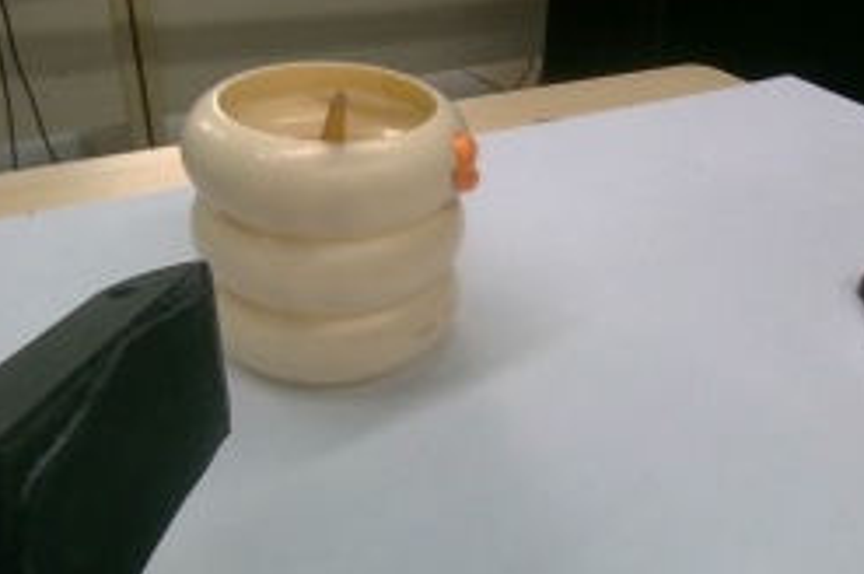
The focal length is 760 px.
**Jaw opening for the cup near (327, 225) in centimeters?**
10

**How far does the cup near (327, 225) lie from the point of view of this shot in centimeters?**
25

